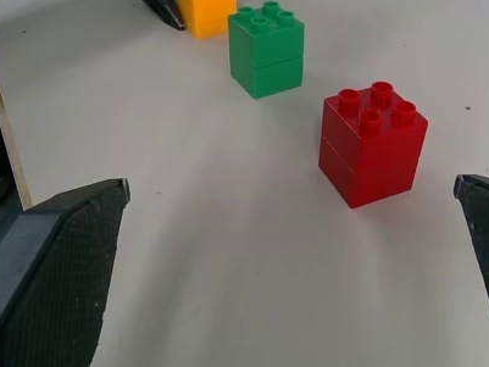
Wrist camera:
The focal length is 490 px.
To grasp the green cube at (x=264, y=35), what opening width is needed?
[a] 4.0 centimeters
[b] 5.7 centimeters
a
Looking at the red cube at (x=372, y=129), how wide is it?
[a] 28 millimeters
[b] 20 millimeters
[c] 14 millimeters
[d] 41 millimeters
d
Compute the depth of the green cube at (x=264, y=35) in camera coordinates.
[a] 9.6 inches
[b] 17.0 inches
a
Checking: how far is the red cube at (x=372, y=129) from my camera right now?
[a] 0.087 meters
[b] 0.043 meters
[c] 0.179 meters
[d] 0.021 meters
c
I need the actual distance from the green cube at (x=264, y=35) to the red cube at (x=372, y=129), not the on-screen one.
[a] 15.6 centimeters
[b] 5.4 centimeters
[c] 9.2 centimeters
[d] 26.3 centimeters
c
